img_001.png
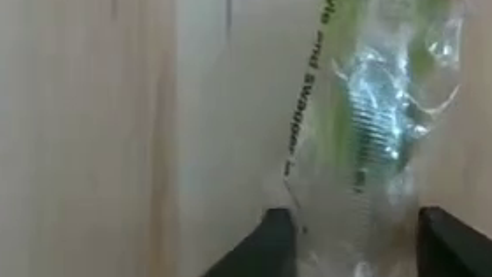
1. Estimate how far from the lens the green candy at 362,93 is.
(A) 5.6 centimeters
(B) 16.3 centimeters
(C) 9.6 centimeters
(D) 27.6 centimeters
C
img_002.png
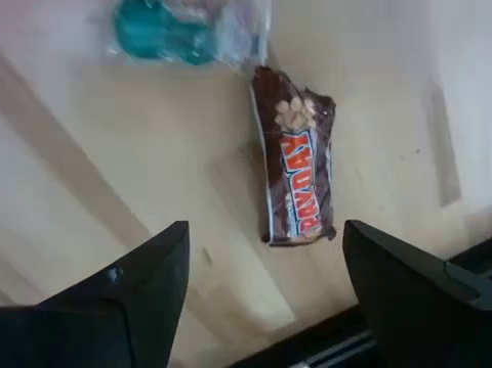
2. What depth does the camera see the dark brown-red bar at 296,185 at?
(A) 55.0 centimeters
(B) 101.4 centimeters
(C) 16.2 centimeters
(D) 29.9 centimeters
C
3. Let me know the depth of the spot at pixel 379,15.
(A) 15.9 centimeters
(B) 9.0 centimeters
A
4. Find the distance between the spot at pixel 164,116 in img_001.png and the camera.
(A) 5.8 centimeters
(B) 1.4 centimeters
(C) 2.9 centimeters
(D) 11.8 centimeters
D
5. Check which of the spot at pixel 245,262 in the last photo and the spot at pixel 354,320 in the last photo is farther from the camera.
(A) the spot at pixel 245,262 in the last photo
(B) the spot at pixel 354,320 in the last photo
B
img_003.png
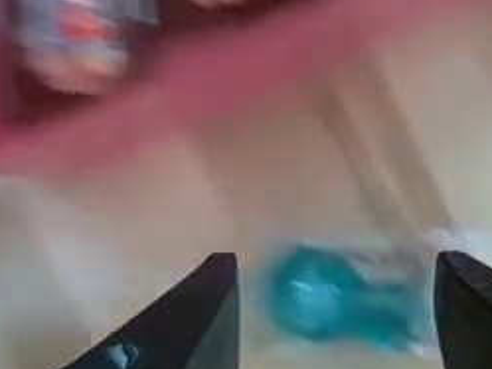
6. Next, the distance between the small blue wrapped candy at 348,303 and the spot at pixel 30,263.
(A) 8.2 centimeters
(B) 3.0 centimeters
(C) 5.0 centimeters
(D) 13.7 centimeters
A
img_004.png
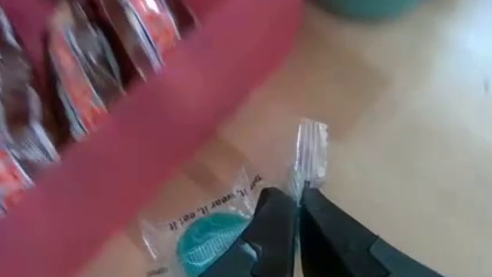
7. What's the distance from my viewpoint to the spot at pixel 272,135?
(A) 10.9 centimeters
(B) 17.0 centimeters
B
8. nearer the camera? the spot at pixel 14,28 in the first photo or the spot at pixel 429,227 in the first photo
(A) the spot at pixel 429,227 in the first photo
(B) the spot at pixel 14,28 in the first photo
A
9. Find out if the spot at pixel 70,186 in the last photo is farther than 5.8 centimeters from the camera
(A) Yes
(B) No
A
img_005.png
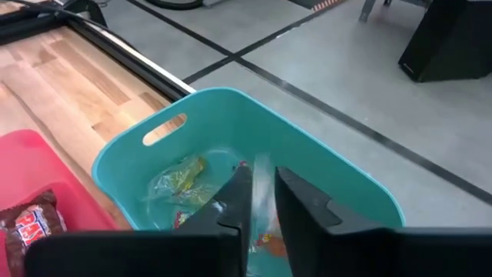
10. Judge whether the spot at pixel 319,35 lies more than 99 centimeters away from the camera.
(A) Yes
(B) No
A
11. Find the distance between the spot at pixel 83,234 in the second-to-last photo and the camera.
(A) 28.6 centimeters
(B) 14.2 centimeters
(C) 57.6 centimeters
B
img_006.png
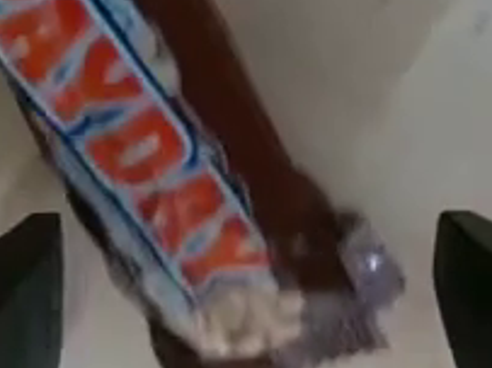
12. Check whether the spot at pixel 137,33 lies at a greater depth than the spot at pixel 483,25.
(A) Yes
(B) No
B
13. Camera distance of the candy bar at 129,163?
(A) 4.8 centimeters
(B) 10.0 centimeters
B
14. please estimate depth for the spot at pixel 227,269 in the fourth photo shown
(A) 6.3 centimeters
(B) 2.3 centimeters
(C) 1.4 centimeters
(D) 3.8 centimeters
A
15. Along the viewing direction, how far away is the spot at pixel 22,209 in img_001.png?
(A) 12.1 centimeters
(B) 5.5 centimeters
A
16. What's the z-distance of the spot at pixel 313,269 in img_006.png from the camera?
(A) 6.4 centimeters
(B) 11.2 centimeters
B
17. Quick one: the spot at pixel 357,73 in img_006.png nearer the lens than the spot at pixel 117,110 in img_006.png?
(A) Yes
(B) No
B
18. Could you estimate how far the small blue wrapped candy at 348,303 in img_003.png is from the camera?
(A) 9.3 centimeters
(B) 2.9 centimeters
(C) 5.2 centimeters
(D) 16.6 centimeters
D
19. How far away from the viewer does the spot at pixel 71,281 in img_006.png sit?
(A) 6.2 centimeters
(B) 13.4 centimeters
B
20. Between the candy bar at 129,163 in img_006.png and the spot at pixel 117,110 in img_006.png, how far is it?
0.7 centimeters
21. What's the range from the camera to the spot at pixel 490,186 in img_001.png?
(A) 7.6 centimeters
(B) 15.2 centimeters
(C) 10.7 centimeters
C
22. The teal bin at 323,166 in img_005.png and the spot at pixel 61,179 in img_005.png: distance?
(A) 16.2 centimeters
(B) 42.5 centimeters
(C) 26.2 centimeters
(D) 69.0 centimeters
C
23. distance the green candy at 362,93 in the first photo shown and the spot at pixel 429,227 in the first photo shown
2.6 centimeters
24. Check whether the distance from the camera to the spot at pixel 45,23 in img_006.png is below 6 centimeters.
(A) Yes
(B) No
B
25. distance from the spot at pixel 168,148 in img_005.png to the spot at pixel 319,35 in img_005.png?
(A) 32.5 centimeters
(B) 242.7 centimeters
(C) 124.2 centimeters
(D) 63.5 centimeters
B
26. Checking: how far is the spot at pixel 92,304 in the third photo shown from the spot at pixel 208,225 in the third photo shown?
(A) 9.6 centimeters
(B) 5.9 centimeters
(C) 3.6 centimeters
C
